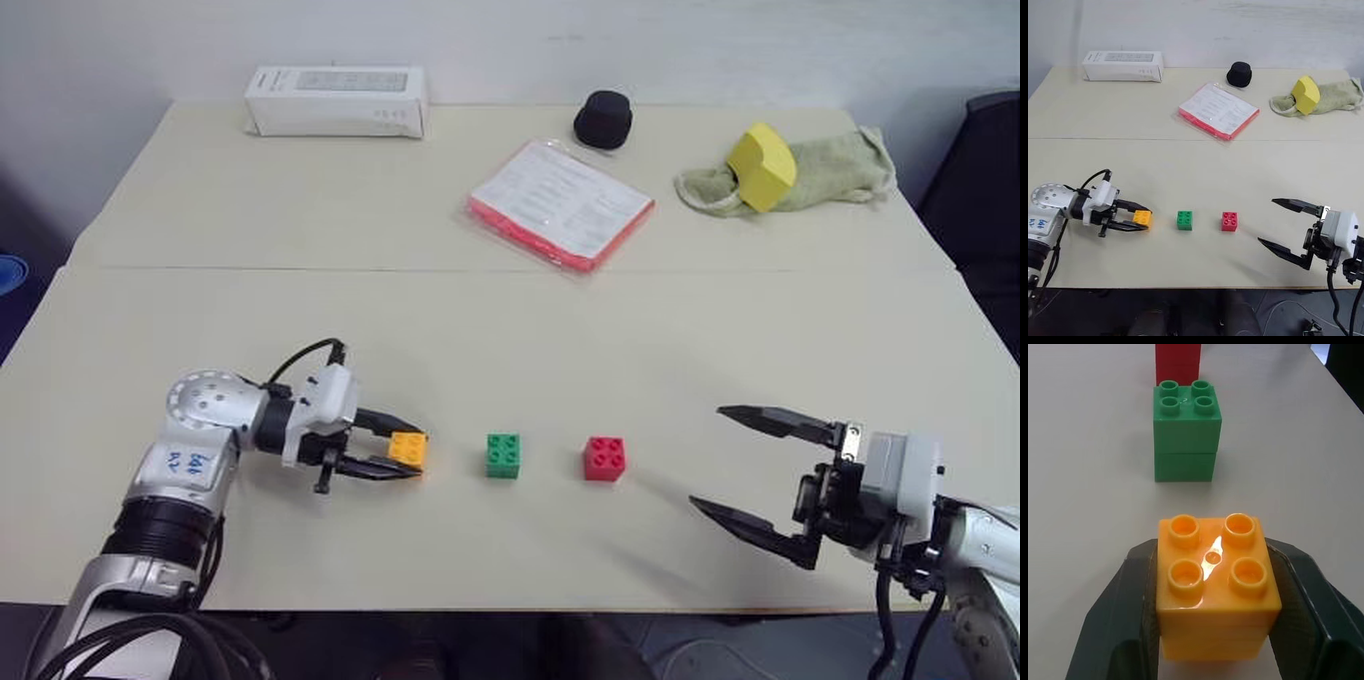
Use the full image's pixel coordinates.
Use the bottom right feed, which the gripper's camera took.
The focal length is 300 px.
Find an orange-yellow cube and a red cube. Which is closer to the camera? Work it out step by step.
Orange-yellow cube: at (1214, 585), depth ≈ 7.6 cm
Red cube: at (1178, 360), depth ≈ 20.4 cm
Depths: 7.6 < 20.4
Answer: orange-yellow cube
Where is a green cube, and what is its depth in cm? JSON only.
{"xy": [1186, 431], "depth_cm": 14.0}
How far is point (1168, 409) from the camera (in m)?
0.135
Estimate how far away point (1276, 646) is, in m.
0.078
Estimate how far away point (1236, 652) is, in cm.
8.8
